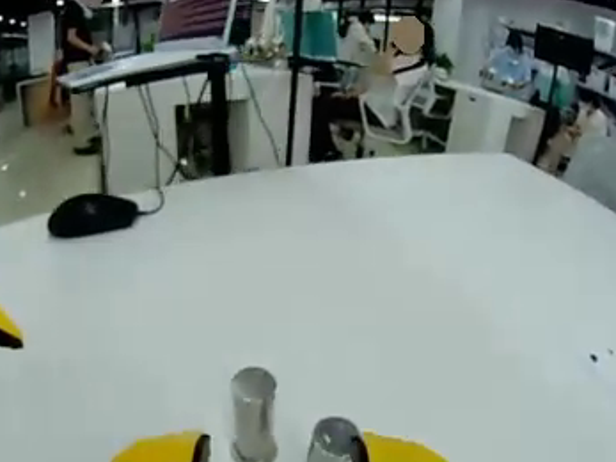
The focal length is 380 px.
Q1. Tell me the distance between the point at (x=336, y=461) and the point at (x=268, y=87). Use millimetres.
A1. 1986

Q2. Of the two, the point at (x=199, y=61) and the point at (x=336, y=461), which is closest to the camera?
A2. point at (x=336, y=461)

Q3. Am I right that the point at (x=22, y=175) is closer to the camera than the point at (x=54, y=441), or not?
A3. no

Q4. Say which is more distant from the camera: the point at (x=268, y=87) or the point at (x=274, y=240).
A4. point at (x=268, y=87)

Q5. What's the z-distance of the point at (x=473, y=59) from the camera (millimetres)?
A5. 5108

